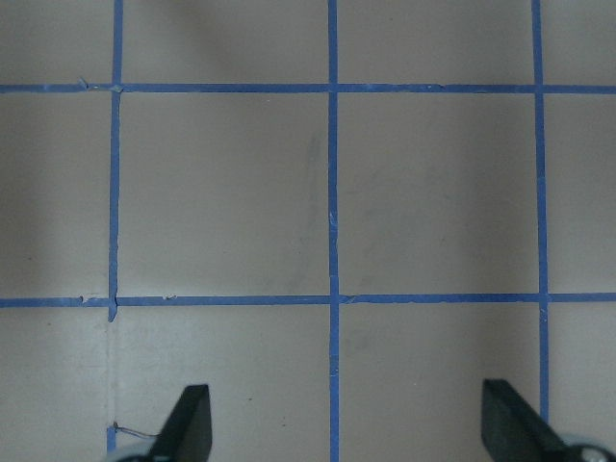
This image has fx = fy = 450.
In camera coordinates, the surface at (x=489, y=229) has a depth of 51.1 centimeters.
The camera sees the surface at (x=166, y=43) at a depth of 50.4 centimeters.
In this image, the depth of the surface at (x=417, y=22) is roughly 51.2 centimeters.
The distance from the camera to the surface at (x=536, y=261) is 51.2 centimeters.
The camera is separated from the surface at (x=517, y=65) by 51.5 centimeters.
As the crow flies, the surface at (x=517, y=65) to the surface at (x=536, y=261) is 22.6 centimeters.
